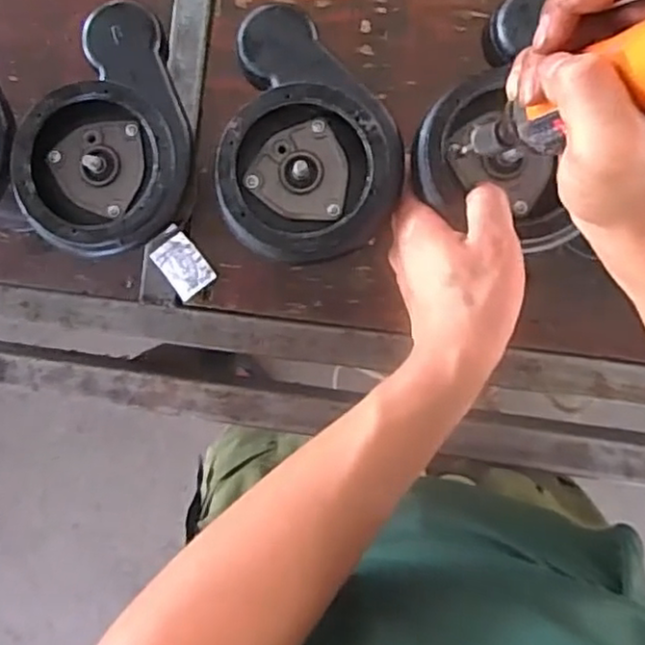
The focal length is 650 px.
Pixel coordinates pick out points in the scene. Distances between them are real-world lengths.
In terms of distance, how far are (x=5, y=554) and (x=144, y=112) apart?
141.0 cm

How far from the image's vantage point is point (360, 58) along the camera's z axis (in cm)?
58.6

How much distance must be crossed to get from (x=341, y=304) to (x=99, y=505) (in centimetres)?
111.7

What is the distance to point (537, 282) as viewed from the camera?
0.594 meters

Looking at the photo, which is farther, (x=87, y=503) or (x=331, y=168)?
(x=87, y=503)

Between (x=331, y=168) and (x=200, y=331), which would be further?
(x=200, y=331)

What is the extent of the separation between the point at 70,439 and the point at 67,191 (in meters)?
1.152

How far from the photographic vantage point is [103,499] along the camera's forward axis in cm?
149.1

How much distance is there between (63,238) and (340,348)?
0.295m

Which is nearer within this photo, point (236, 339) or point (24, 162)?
point (24, 162)

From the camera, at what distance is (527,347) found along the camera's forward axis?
602 millimetres

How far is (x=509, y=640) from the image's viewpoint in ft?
1.127

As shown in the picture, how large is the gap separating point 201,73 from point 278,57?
20.3 cm

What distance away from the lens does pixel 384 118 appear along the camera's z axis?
0.410 m

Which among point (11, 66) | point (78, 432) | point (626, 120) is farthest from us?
point (78, 432)

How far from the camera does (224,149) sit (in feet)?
1.319

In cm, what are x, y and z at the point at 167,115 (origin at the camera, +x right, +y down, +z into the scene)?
(-10.3, -13.8, 40.0)

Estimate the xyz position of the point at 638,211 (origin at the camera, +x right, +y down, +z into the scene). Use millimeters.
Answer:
(130, -51, 295)

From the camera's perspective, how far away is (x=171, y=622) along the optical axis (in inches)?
11.63

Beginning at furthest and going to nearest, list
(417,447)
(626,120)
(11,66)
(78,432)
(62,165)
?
1. (78,432)
2. (11,66)
3. (62,165)
4. (417,447)
5. (626,120)

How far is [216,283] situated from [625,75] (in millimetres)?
401

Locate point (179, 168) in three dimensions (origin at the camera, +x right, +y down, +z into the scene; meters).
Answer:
(-0.096, -0.103, 0.408)

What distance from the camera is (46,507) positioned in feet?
4.855
